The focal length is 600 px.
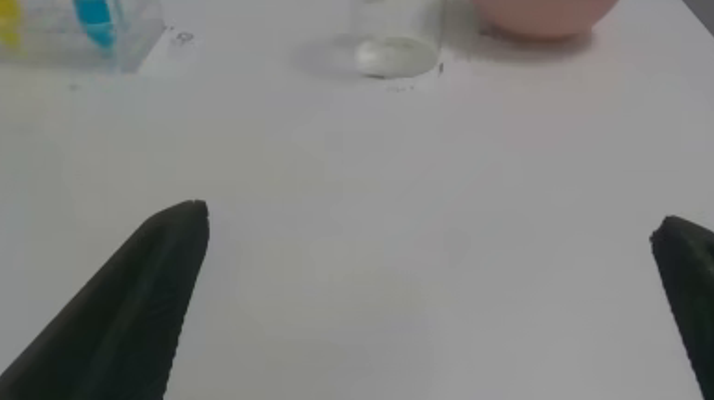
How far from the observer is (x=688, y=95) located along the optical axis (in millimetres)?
457

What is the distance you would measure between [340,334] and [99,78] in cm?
30.7

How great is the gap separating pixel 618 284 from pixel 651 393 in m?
0.066

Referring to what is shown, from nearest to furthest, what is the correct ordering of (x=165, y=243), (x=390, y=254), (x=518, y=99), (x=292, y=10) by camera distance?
(x=165, y=243) < (x=390, y=254) < (x=518, y=99) < (x=292, y=10)

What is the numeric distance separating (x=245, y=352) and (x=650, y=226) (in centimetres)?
23.5

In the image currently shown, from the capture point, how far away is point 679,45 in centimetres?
52.5

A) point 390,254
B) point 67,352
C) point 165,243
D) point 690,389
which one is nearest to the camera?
point 67,352

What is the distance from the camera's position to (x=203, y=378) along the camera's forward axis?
25.8 cm

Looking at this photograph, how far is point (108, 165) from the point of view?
1.246 feet

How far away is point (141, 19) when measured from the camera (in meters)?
0.502

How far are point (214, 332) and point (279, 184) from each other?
0.377 feet

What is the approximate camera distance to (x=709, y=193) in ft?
1.190

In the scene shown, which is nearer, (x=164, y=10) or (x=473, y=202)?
(x=473, y=202)

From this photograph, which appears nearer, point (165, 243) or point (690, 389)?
point (165, 243)

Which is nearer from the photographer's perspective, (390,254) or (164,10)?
(390,254)

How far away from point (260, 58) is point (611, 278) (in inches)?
12.68

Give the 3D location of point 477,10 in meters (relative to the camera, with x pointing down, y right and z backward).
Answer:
(-0.176, 0.113, -0.575)

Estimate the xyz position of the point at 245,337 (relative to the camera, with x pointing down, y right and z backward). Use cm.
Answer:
(6.4, -5.1, -27.6)

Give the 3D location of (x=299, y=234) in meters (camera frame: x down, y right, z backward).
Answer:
(0.019, -0.031, -0.331)

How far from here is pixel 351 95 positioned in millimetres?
449

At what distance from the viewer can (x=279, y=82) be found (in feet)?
1.530

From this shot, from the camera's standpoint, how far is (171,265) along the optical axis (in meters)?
0.104

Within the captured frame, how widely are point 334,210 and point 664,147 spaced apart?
0.758 ft
